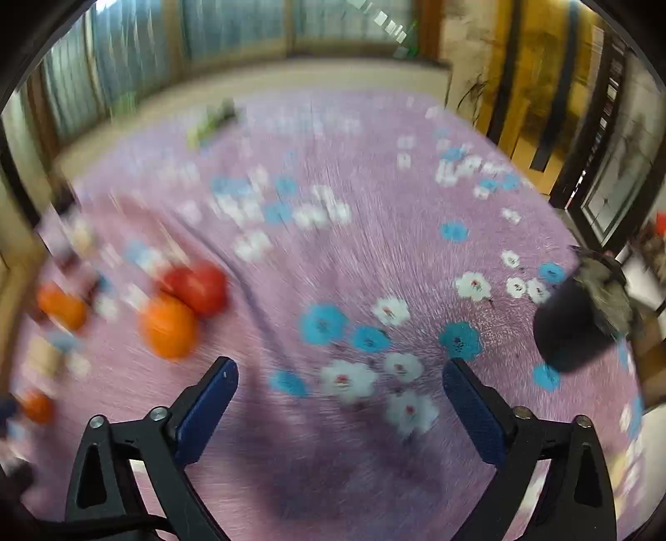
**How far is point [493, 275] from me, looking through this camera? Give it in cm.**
Approximately 16.6 cm

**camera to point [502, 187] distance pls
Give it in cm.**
Approximately 24.2 cm

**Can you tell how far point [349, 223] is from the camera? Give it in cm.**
Approximately 19.8 cm

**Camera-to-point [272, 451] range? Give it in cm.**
Approximately 10.3 cm

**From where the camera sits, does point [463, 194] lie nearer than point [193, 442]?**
No

